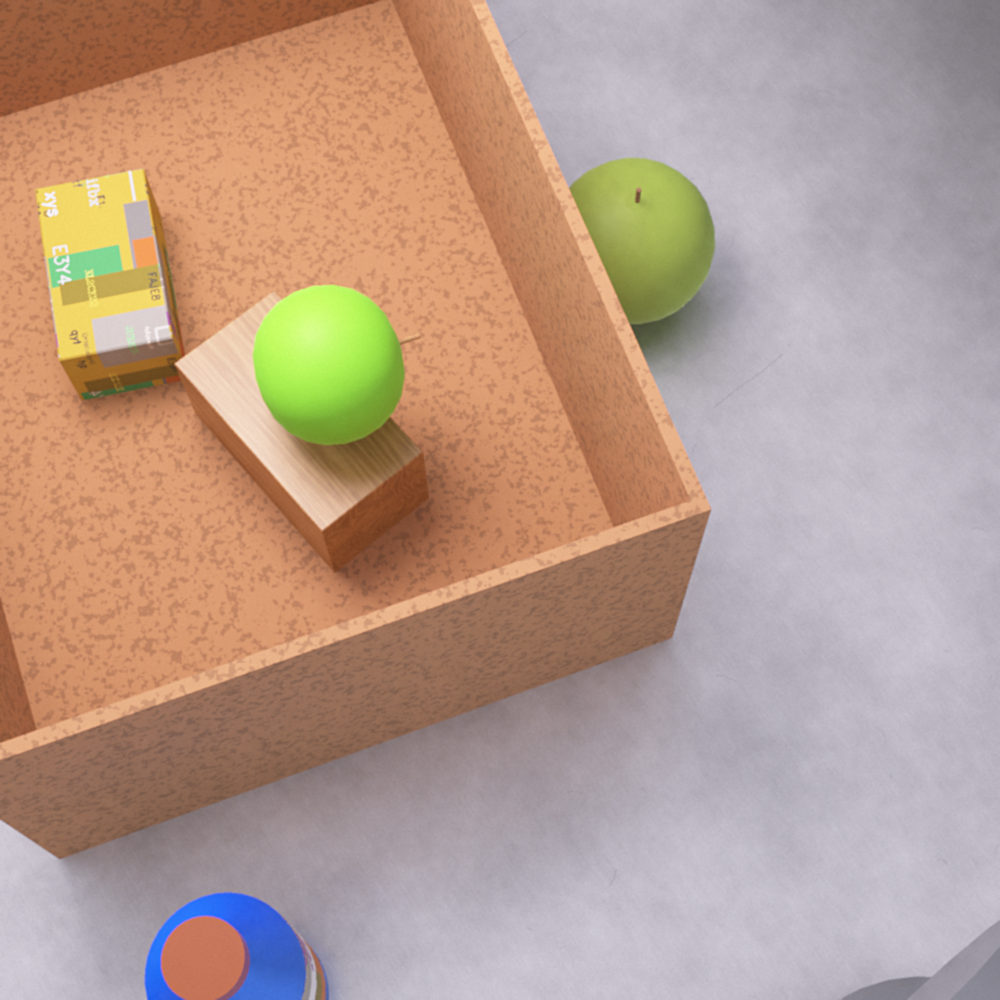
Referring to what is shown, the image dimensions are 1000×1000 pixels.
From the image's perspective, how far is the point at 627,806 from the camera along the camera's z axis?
773 mm

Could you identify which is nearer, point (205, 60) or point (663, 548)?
point (663, 548)

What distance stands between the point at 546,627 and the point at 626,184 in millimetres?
230

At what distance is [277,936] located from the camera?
2.108 ft

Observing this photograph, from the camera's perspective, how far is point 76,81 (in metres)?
0.904

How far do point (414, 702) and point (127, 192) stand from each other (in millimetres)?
297

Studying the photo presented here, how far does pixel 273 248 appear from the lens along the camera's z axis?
87.7 centimetres

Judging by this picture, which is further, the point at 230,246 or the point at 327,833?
the point at 230,246

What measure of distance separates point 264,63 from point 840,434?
0.369 meters

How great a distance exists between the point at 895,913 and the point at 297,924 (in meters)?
0.267

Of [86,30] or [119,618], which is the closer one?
[119,618]

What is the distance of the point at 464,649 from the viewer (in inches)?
27.38

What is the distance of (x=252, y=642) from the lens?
80.0cm

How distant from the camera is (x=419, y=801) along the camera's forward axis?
775 millimetres

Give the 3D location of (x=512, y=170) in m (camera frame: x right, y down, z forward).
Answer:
(0.006, -0.149, 0.766)

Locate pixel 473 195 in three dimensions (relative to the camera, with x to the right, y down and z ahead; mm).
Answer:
(-14, -160, 888)

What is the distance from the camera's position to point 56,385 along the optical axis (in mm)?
850
